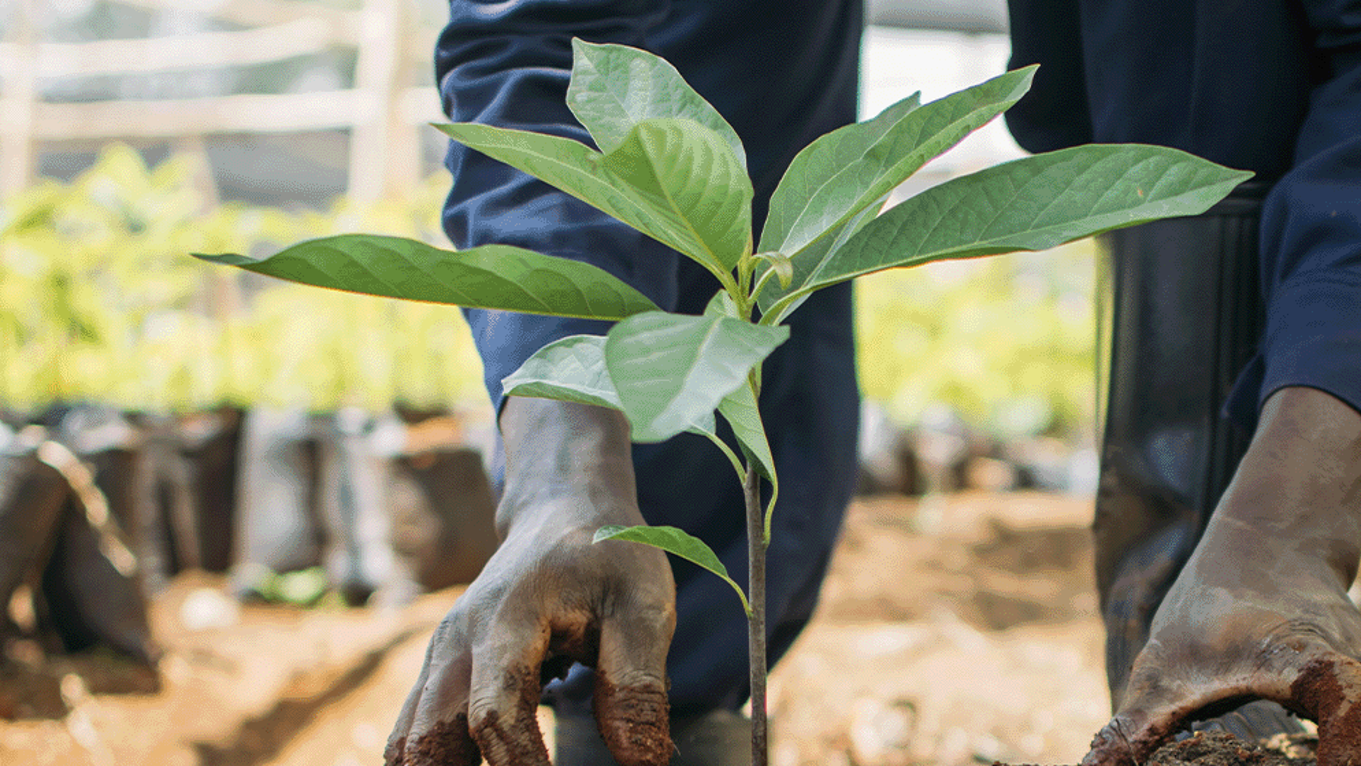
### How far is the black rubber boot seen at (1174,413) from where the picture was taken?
It's about 96.4 centimetres away.

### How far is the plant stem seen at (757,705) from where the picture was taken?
It's about 61.2 centimetres away.

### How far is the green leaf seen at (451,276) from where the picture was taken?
It's about 54.5 centimetres away.

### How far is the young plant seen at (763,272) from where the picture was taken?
It's about 58.9 centimetres away.

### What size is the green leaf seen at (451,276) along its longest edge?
I'd put the green leaf seen at (451,276) at 15.9 centimetres.

